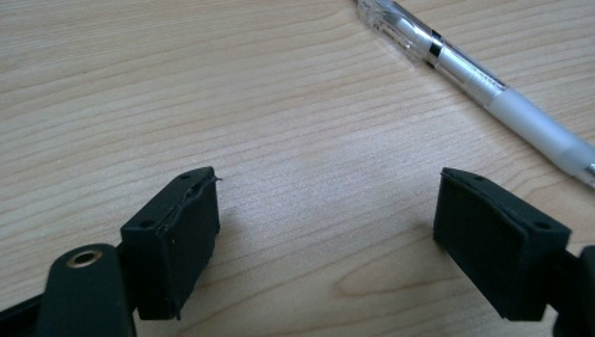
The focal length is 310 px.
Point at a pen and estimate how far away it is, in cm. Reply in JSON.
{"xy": [567, 150], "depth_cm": 11.0}
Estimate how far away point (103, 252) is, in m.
0.06
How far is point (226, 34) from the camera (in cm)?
15.3
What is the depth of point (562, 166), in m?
0.11
